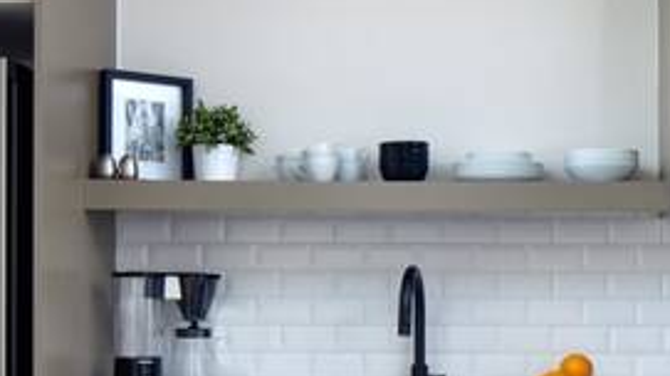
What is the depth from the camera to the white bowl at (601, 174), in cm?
376.8
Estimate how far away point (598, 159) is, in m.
3.752
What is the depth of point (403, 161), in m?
3.771
